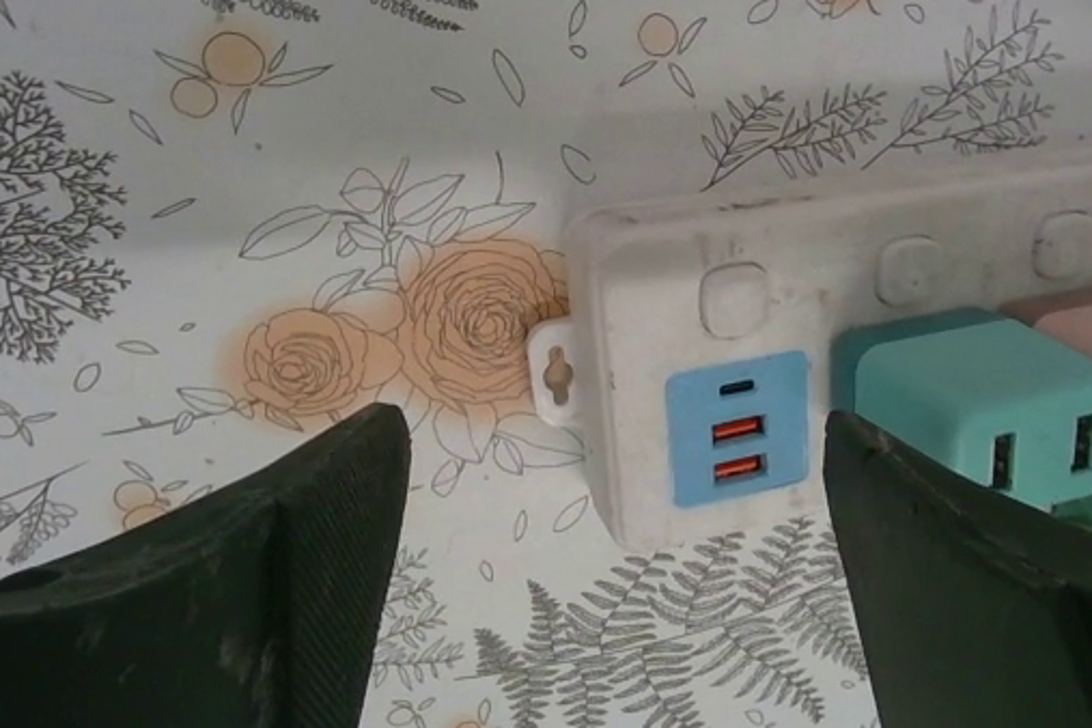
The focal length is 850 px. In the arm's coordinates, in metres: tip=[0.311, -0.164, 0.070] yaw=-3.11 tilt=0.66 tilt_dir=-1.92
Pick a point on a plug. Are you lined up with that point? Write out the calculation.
Plug: at (1024, 414)
Where the gripper would land if lowered vertically: (550, 340)
Gap right in the image ≈ 0.072 m
Gap up in the image ≈ 0.000 m
Image right, in the arm's axes = (cos(yaw), sin(yaw)) = (cos(-3.11), sin(-3.11)) = (-1.000, -0.032)
Image up, in the arm's axes = (-sin(yaw), cos(yaw)) = (0.032, -1.000)
Move = gap right · image right + gap up · image up = 0.072 · (-1.000, -0.032) + 0.000 · (0.032, -1.000) = (-0.072, -0.002) m
Target = tip + move = (0.311, -0.164) + (-0.072, -0.002) = (0.239, -0.166) m
Length of the move = √((-0.072)² + (-0.002)²) = 0.072 m
Lined up (within 0.02 m)? 0.072 ≥ 0.02, so no
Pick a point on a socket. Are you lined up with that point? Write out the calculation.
Socket: at (821, 263)
Where the gripper would land if lowered vertically: (550, 340)
Gap right in the image ≈ 0.055 m
Gap up in the image ≈ 0.020 m
Image right, in the arm's axes = (cos(yaw), sin(yaw)) = (cos(-3.11), sin(-3.11)) = (-1.000, -0.032)
Image up, in the arm's axes = (-sin(yaw), cos(yaw)) = (0.032, -1.000)
Move = gap right · image right + gap up · image up = 0.055 · (-1.000, -0.032) + 0.020 · (0.032, -1.000) = (-0.054, -0.022) m
Target = tip + move = (0.311, -0.164) + (-0.054, -0.022) = (0.257, -0.186) m
Length of the move = √((-0.054)² + (-0.022)²) = 0.058 m
Lined up (within 0.02 m)? 0.058 ≥ 0.02, so no
